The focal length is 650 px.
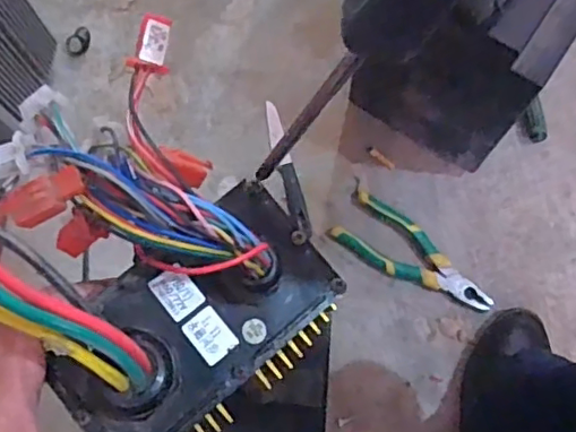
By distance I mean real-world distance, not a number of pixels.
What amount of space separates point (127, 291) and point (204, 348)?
0.04 metres

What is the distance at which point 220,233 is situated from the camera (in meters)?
0.23

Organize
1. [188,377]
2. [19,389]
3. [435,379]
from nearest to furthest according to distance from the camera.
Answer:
[19,389] < [188,377] < [435,379]

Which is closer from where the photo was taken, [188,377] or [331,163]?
[188,377]

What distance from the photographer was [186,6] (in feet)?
2.67

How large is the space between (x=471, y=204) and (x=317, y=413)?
391mm

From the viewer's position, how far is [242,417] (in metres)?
0.46

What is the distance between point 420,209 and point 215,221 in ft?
1.88

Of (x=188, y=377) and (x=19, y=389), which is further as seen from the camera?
(x=188, y=377)

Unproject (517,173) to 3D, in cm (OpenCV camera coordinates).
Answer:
(27.8, -5.1, 79.0)

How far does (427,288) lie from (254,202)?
0.51 m

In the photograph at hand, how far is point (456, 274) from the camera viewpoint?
29.40 inches

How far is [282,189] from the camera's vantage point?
30.29 inches

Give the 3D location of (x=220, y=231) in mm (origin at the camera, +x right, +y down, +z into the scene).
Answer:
(-24, 5, 227)

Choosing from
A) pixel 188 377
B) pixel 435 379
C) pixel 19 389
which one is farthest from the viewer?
pixel 435 379

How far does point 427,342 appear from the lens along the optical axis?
74.6cm

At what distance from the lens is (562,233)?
0.78 metres

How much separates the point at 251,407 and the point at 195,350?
0.21 m

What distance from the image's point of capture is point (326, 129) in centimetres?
77.8

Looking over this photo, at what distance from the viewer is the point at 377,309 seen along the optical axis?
74.9 cm

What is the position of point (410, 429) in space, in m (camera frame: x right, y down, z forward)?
(0.136, 0.239, 0.728)

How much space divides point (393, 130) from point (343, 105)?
0.221 ft
